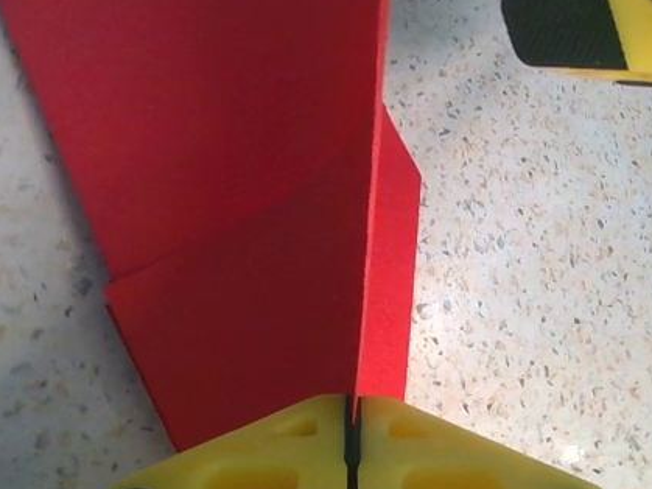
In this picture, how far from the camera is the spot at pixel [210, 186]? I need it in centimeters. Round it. Somewhere near 12 centimeters.
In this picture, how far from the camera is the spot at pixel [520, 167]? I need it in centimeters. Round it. Somewhere near 20 centimeters.
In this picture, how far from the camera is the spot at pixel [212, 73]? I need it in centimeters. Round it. Somewhere near 12 centimeters.
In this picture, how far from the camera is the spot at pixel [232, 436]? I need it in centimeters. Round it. Somewhere near 8 centimeters.
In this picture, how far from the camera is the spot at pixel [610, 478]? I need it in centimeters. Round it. Somewhere near 19 centimeters.
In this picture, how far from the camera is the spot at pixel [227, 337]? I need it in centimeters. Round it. Somewhere near 12 centimeters.
